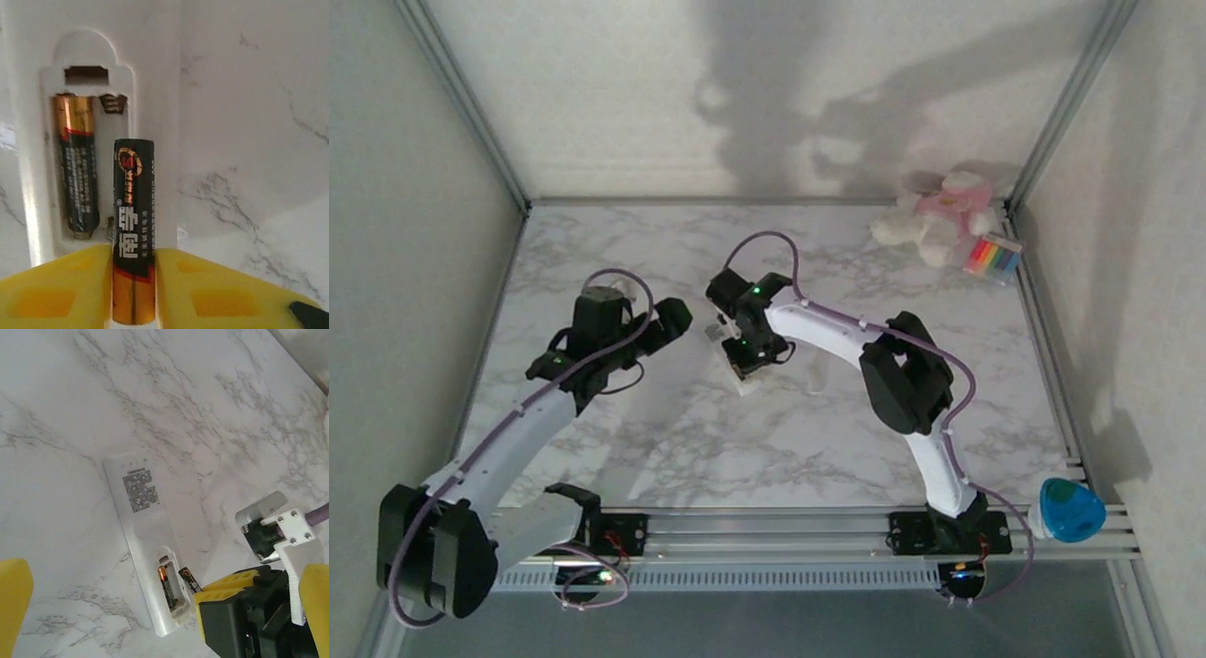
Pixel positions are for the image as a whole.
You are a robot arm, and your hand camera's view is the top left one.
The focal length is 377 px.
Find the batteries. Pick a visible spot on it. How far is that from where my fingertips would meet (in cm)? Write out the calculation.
Where the fingertips would meet: at (135, 265), depth ≈ 9.3 cm
Batteries: at (78, 175), depth ≈ 10.8 cm
Ahead = object depth - fingertip depth = 10.8 - 9.3 = 1.5 cm
Right of the fingertips ≈ -1.6 cm
Down from the fingertips ≈ -2.0 cm
Total distance = sqrt(ahead^2 + right^2 + down^2) = sqrt(1.5^2 + (-1.6)^2 + (-2.0)^2) = 3.0 cm
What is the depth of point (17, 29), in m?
0.096
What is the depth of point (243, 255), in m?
0.134
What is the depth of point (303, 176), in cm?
12.3
